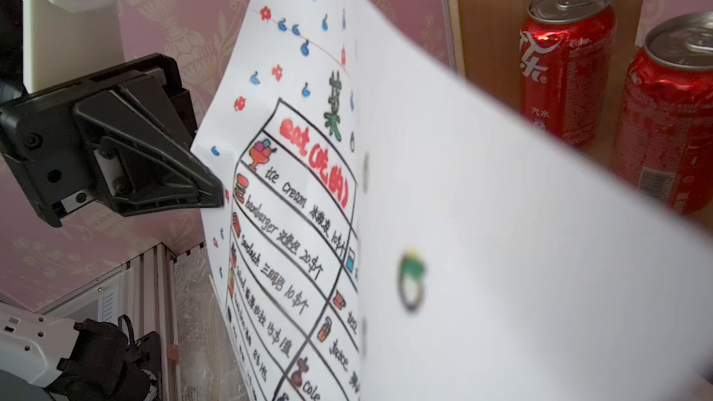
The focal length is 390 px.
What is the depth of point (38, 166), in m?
0.196
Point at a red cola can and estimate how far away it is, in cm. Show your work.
Location: (565, 41)
Edge pixels: (519, 51), (608, 68)
Span in pixels = √((608 - 519)² + (68 - 51)²) = 91 px
True span ≈ 6.6 cm
Distance = focal length · true span / span in pixels = 390 · 6.6 / 91 = 28.3 cm
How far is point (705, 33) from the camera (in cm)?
22.4
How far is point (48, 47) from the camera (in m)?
0.188
